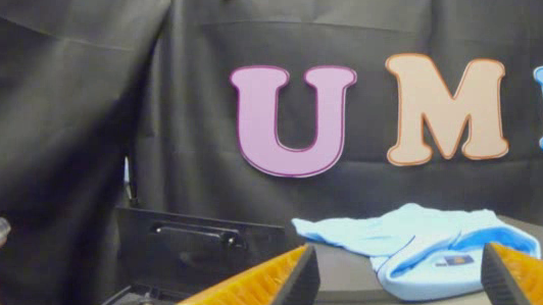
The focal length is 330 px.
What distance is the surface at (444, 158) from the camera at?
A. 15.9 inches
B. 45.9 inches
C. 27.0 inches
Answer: C.
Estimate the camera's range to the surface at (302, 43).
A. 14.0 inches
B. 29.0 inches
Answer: B.
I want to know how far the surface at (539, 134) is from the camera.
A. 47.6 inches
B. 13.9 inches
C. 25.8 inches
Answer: C.
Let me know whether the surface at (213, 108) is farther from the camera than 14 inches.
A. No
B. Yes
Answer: B.
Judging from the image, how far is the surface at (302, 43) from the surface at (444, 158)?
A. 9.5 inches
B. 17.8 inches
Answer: B.
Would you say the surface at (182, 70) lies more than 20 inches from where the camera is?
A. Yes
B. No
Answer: A.
